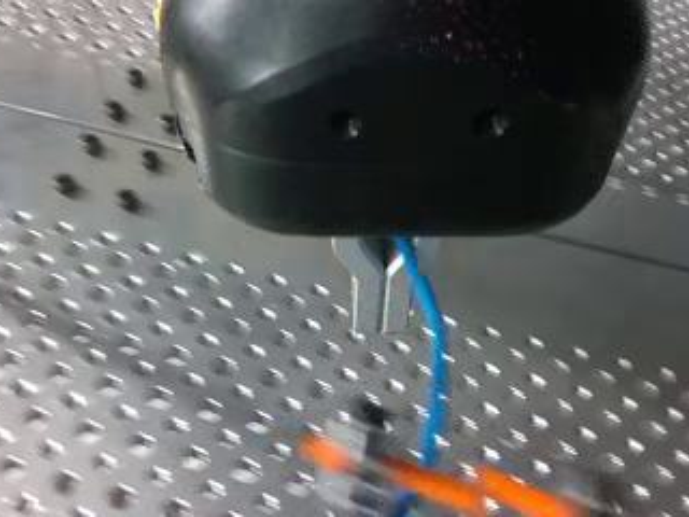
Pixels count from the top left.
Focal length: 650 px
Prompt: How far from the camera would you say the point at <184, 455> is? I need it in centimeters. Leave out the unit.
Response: 23.9

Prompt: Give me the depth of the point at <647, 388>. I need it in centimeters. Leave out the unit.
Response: 29.1

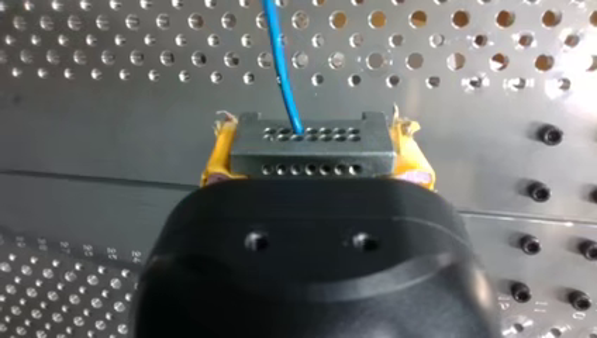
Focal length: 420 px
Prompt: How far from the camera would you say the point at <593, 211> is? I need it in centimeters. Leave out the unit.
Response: 21.8

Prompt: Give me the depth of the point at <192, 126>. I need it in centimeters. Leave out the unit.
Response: 25.8

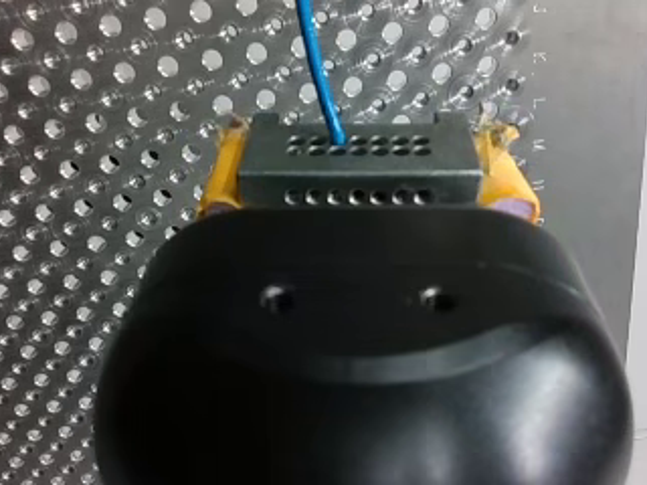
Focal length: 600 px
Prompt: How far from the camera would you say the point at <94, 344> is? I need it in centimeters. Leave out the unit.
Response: 33.2

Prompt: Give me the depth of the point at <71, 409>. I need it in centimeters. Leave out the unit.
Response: 34.9

